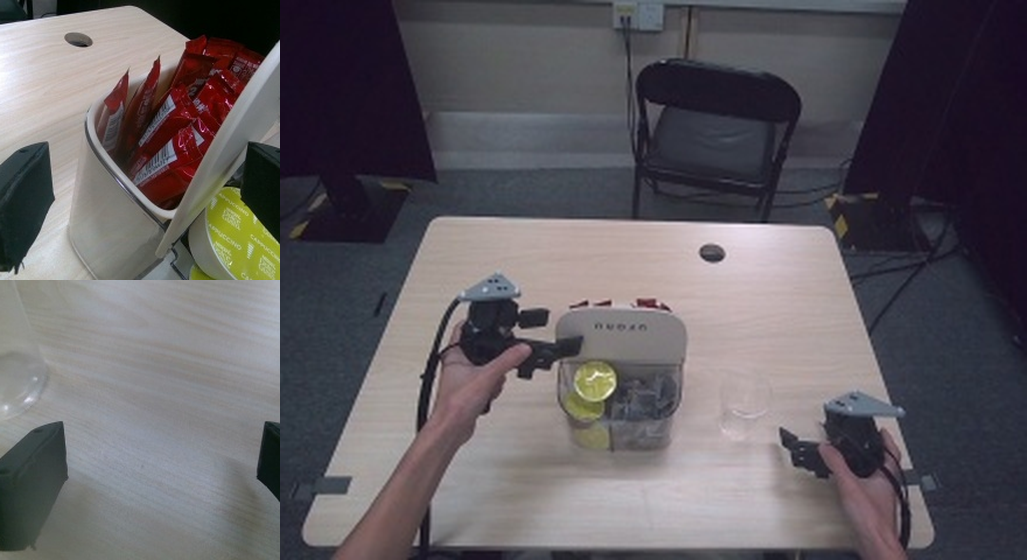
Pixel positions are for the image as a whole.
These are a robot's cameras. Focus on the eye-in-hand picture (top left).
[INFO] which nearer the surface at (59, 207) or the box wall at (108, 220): the box wall at (108, 220)
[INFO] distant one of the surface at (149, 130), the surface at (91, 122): the surface at (149, 130)
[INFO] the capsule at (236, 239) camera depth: 13.1 centimeters
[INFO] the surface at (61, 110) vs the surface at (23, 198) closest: the surface at (23, 198)
